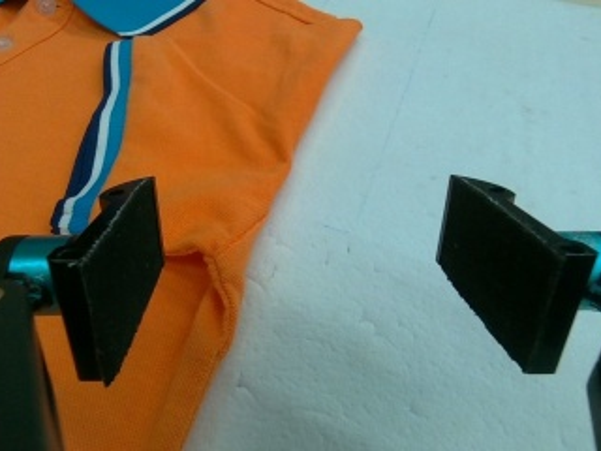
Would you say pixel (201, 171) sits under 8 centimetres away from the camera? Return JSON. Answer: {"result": false}
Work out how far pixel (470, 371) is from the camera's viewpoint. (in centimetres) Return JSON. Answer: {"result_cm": 13.7}
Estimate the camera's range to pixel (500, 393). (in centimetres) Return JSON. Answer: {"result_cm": 13.3}
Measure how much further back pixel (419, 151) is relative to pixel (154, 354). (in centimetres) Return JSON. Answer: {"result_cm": 6.5}
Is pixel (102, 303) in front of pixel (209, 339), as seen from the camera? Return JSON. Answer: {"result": true}
